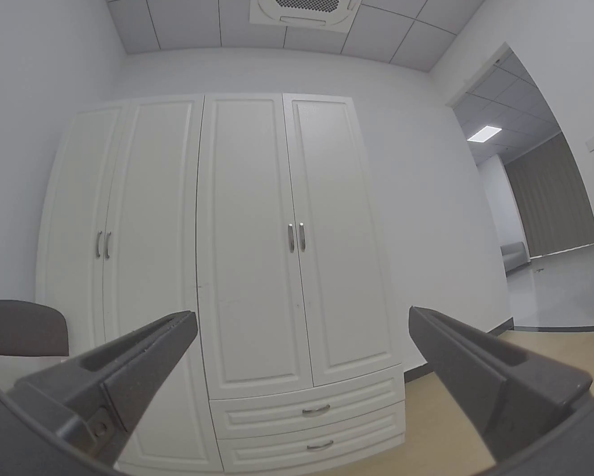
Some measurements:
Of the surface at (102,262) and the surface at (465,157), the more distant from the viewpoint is the surface at (465,157).
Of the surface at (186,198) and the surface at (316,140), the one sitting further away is the surface at (316,140).
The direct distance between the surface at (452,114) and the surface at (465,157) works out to 0.545m.
